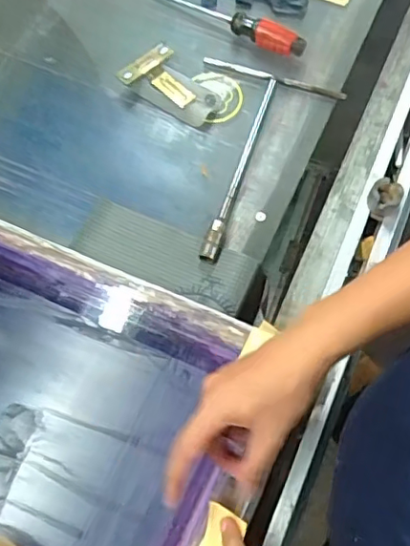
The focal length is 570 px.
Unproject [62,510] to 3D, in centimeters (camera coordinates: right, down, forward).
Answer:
(-12.4, 20.9, 52.6)

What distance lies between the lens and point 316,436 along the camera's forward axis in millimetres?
561

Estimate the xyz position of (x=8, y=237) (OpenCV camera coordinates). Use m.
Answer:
(-0.213, -0.040, 0.646)

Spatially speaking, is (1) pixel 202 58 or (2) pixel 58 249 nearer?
(2) pixel 58 249

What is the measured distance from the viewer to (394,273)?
416 millimetres

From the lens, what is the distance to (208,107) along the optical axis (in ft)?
2.41

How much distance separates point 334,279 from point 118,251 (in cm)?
25.4

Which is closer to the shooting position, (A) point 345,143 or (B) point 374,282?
(B) point 374,282

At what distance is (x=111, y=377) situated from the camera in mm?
570

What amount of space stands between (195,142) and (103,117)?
0.425 feet

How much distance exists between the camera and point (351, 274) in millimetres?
637

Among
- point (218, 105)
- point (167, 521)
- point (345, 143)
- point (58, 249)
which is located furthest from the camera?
point (345, 143)

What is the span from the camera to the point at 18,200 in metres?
0.70

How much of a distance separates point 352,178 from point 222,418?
389 millimetres

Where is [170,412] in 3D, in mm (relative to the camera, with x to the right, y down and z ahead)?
(-31, 132, 550)

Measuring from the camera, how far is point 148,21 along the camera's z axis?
82.3 centimetres

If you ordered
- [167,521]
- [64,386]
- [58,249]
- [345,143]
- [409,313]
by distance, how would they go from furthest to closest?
[345,143] > [58,249] > [64,386] > [167,521] > [409,313]

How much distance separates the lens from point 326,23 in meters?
0.81

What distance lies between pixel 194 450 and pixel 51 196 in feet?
1.28

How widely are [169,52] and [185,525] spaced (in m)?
0.58

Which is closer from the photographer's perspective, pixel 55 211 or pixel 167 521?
pixel 167 521

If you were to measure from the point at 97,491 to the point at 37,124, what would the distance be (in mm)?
465

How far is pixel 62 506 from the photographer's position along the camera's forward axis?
52.7 cm
